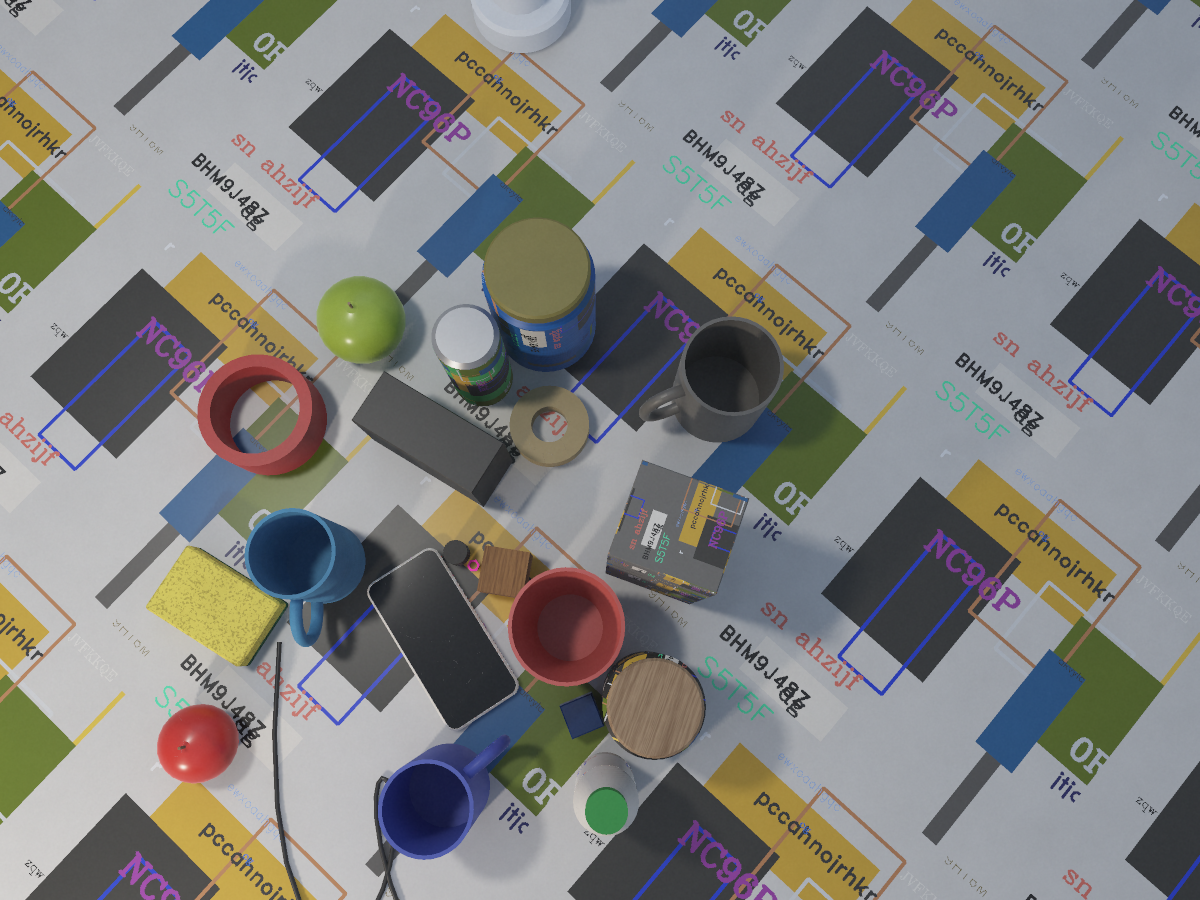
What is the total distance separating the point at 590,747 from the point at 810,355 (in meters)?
0.397

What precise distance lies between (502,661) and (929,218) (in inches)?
22.10

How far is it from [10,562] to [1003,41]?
3.390ft

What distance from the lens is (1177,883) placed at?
83.5cm

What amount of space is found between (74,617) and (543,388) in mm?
451

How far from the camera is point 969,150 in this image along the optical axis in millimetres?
954

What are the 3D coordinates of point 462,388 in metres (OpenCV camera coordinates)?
(-0.115, -0.052, 0.847)

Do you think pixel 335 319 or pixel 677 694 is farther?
pixel 335 319

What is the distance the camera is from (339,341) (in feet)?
2.811

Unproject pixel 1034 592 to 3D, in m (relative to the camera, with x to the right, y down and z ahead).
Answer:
(0.378, 0.124, 0.878)

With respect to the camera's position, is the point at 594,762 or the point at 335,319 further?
the point at 335,319

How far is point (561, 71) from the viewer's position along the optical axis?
3.175ft

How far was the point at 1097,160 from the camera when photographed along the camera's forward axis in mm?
952

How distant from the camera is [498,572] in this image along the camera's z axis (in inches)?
33.16

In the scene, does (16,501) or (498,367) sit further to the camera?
(16,501)

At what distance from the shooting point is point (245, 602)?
0.848 meters

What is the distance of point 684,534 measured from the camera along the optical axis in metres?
0.682

